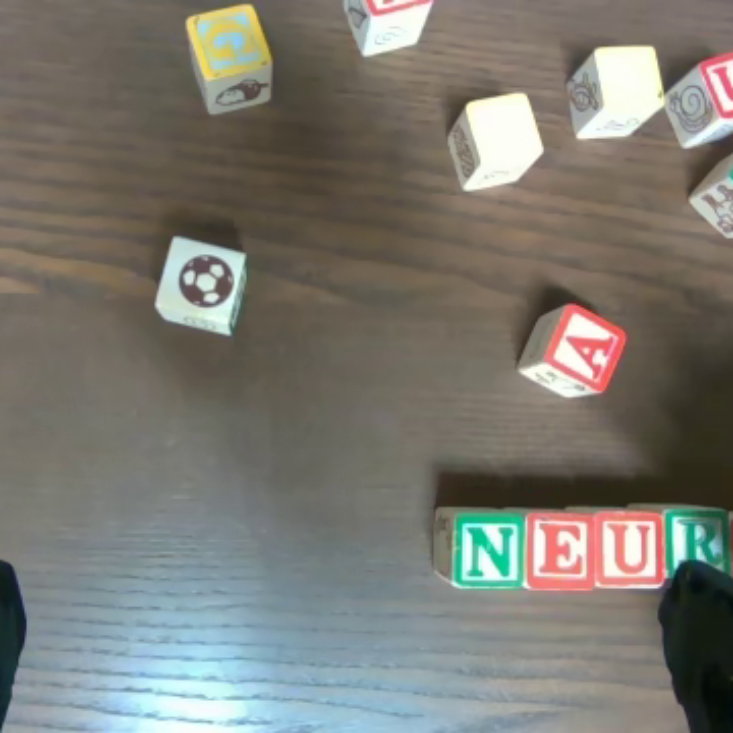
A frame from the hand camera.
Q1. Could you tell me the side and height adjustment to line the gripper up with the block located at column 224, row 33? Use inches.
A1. left: 2, then up: 3

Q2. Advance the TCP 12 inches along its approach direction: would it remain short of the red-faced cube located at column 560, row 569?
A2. No

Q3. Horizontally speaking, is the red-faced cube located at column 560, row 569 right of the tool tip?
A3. Yes

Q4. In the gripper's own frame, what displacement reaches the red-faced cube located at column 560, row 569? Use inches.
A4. right: 4, then down: 5, then forward: 5

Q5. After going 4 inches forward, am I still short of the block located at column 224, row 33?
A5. Yes

